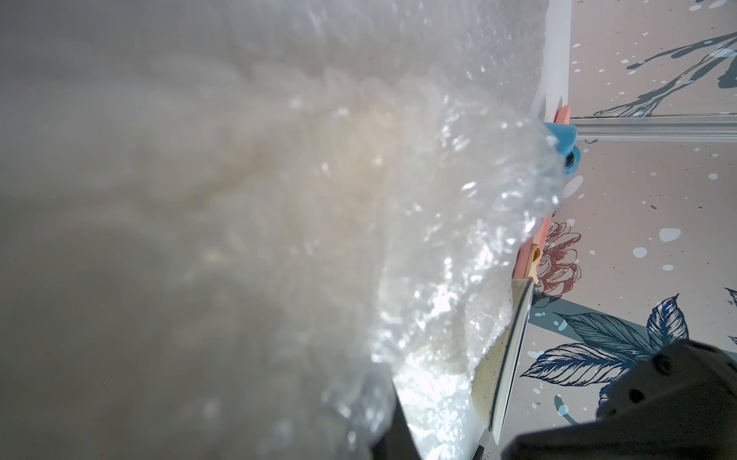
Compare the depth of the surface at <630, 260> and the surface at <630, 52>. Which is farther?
The surface at <630, 260>.
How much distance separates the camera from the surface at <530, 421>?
Around 69.4 cm.
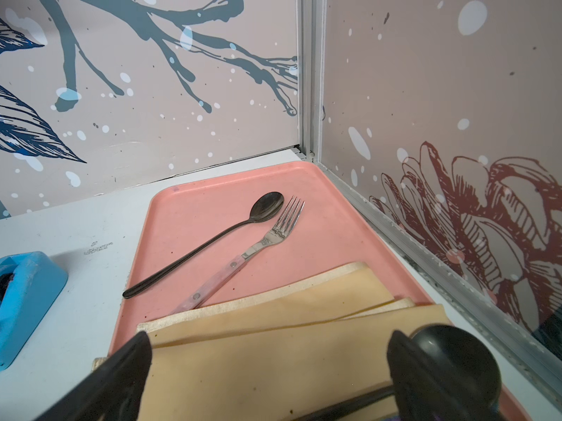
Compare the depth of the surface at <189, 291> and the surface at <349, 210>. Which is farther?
The surface at <349, 210>.
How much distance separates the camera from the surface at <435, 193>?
Around 33.0 cm.
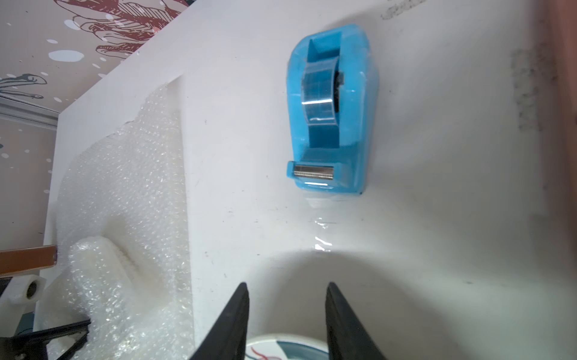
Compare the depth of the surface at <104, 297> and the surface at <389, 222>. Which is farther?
The surface at <104, 297>.
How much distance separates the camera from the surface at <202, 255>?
Around 21.6 cm.
